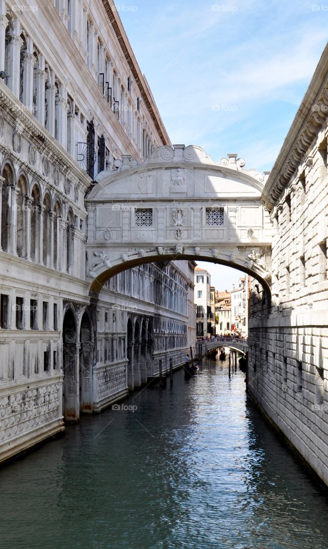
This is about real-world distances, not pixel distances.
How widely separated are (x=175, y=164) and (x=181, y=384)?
68.9 ft

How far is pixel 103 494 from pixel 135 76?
2542 cm

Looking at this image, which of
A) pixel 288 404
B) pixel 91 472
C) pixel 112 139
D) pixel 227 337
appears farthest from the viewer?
pixel 227 337

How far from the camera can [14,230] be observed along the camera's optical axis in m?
15.4

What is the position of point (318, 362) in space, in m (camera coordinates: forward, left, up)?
(13.81, -3.17, -1.80)

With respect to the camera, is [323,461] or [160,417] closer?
[323,461]

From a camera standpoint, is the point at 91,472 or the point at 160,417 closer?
the point at 91,472

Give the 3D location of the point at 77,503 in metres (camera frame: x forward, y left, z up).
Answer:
(12.40, 1.60, -4.23)

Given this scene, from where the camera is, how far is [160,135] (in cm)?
4681

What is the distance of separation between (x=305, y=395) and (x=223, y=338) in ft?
173

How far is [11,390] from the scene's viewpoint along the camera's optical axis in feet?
48.9

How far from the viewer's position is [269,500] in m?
12.8

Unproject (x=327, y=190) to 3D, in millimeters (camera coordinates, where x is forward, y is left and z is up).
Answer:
(13141, -3196, 1632)

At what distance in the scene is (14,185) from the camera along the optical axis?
15265 millimetres

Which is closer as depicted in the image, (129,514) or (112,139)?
(129,514)

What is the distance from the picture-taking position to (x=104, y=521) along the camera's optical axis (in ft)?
37.0

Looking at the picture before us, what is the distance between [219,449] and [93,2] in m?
16.2

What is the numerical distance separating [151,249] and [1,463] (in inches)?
398

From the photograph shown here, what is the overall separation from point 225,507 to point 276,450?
18.6 ft

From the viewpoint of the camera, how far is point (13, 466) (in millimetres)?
14634

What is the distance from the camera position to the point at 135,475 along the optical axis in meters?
14.8

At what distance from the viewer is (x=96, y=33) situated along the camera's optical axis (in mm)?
24857

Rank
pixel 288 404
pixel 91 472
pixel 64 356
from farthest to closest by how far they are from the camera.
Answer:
pixel 64 356
pixel 288 404
pixel 91 472
